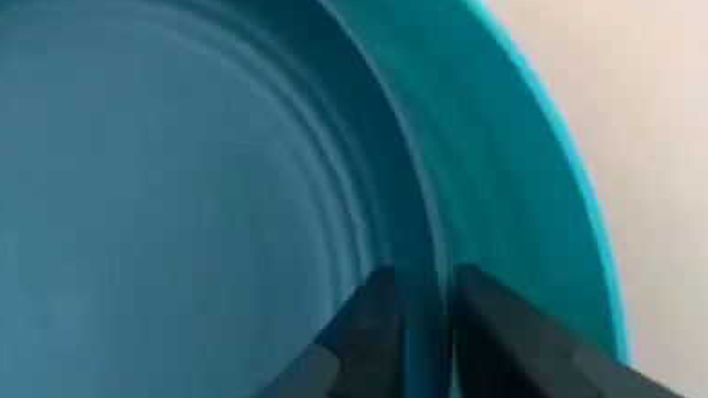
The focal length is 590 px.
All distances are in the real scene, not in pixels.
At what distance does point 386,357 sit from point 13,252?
0.113 m

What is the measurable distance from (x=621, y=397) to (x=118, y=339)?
0.379 feet

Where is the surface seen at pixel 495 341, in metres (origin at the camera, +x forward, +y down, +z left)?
(0.078, 0.019, -0.019)

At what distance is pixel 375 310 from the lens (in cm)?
8.5

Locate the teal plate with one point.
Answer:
[547, 225]

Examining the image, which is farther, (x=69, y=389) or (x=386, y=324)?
(x=69, y=389)

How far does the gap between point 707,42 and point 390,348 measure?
0.150 m

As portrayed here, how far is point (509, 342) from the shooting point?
74 millimetres

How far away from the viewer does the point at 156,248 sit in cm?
14.0

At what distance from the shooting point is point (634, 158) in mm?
162

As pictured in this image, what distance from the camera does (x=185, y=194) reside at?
13.9 cm

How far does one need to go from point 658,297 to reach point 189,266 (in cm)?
12.1

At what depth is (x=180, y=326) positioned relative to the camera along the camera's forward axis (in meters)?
0.138

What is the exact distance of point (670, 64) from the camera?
0.549ft

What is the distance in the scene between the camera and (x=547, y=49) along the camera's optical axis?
17.2 cm

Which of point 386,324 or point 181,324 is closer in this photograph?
point 386,324

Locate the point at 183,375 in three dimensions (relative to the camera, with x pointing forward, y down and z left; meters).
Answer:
(0.136, 0.041, 0.039)

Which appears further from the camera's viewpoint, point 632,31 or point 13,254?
point 632,31
